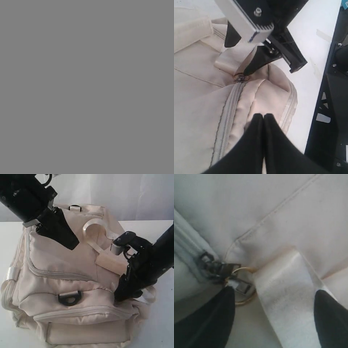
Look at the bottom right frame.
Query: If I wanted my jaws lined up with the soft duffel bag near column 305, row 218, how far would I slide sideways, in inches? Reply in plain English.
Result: The side offset from the fingertips to the soft duffel bag near column 305, row 218 works out to 0.9 inches right.
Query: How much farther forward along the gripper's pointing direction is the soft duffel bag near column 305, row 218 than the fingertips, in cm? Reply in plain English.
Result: Along where the gripper points, the separation between its tips and the soft duffel bag near column 305, row 218 is 3.4 centimeters.
